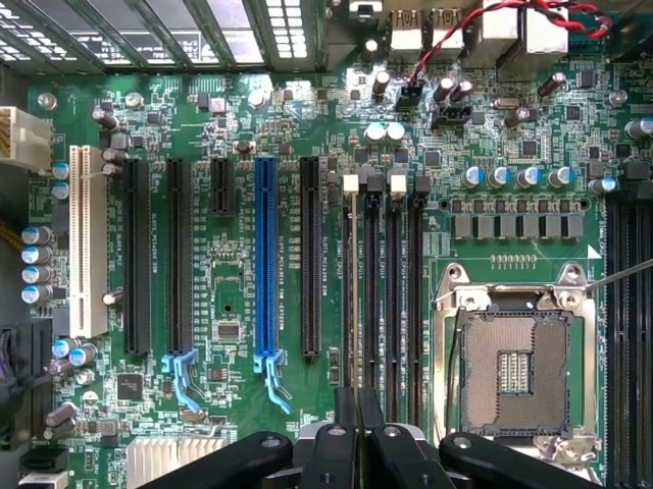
Find the depth of the surface at (172, 246). Give it in inches.
=> 8
Tell me the distance from the viewpoint to the surface at (173, 424). Give it in inches.
=> 8
I'd like to know the distance between the surface at (543, 73) and the surface at (268, 159). Give it in inches.
=> 5
Distance of the surface at (20, 392) relative to the surface at (170, 246)? Give it in inches.
=> 3
quick q: the surface at (170, 246) under 20 in from the cam? Reply YES or NO.
=> YES
Tell me the distance from the viewpoint to the surface at (70, 362). Give it in inches.
=> 7
